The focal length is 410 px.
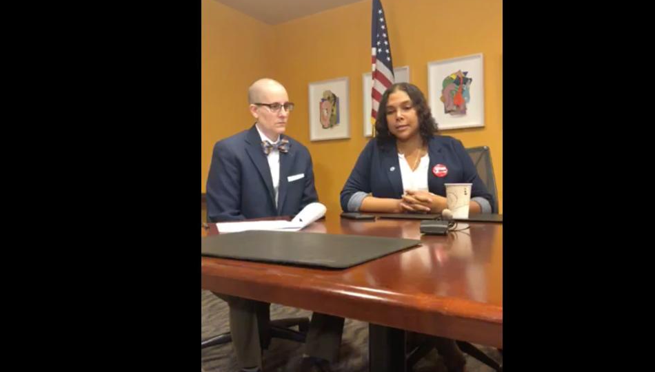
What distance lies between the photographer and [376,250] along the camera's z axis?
72 cm

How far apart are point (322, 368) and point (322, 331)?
0.41 metres

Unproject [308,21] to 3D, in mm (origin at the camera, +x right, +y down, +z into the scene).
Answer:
(-182, -1571, 3887)

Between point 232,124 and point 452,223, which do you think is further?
point 232,124

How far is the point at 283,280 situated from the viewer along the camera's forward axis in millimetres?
577

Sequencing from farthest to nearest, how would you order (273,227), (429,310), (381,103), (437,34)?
(437,34) > (381,103) > (273,227) > (429,310)

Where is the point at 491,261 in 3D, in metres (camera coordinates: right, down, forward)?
(0.26, 0.12, 0.65)

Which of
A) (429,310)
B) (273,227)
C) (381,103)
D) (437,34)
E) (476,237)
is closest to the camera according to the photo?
(429,310)

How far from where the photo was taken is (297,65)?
13.2ft

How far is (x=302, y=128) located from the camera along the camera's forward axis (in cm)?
403

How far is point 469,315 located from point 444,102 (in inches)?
119

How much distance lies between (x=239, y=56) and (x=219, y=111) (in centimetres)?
60

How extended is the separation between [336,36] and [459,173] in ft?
7.79

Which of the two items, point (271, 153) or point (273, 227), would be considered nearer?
point (273, 227)

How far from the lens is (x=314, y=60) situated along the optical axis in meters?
3.90

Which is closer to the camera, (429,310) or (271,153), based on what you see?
(429,310)

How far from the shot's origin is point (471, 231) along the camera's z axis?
100 cm

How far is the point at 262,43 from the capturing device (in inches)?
158

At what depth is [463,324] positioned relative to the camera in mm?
422

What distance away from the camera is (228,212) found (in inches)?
70.6

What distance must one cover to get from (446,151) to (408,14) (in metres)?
1.95

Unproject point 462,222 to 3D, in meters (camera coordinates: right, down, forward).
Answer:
(0.39, 0.11, 1.17)

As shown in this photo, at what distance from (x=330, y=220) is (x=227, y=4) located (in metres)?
2.96
